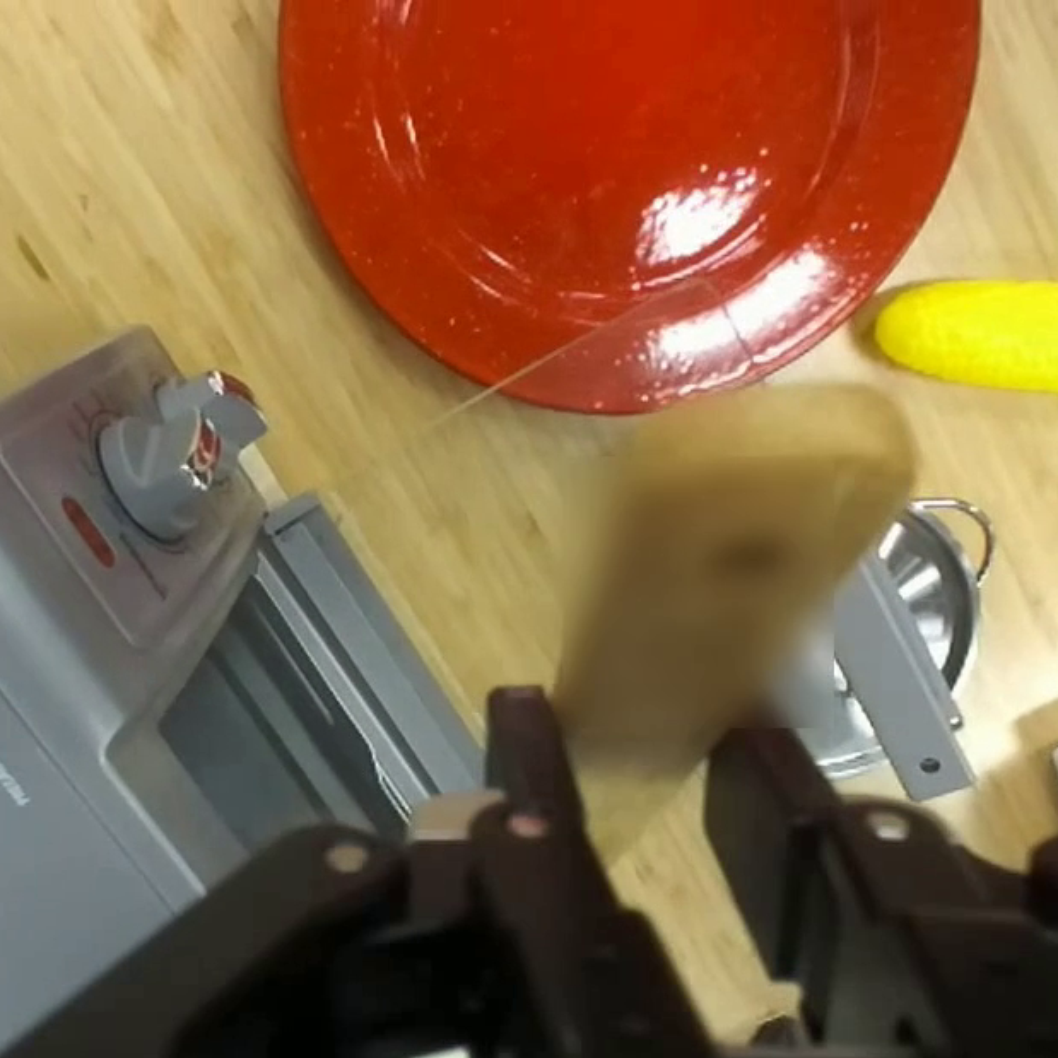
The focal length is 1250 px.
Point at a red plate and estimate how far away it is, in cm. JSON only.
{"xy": [580, 156], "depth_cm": 49.0}
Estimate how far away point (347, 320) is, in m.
0.507
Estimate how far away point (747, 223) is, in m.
0.498
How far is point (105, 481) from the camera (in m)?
0.324
